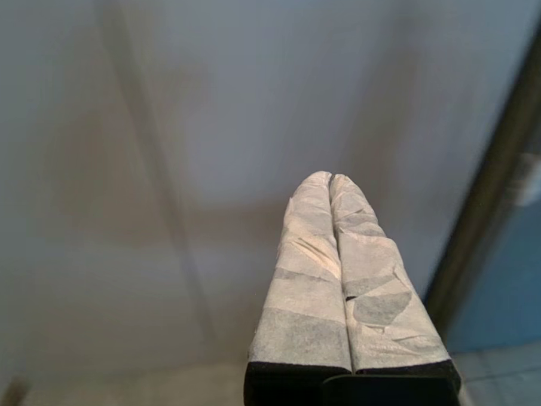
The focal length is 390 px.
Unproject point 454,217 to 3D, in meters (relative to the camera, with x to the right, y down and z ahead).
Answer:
(0.363, 0.028, 0.762)

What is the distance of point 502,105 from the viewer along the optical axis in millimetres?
586

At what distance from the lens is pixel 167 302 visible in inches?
33.07

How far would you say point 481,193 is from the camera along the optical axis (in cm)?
72.1

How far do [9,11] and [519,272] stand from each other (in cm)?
92.1

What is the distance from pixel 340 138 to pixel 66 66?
1.202 feet

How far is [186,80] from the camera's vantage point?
49.8cm

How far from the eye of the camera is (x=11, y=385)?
972 mm

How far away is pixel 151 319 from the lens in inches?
34.57

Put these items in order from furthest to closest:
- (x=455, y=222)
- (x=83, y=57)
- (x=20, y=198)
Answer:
(x=455, y=222)
(x=20, y=198)
(x=83, y=57)

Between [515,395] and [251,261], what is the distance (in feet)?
2.61

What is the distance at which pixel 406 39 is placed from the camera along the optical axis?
494mm

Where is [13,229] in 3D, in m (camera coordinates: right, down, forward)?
(-0.401, 0.042, 0.634)

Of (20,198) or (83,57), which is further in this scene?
(20,198)

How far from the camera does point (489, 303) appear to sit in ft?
2.81

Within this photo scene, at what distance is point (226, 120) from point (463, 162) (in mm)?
411

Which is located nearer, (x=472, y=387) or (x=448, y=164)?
(x=448, y=164)
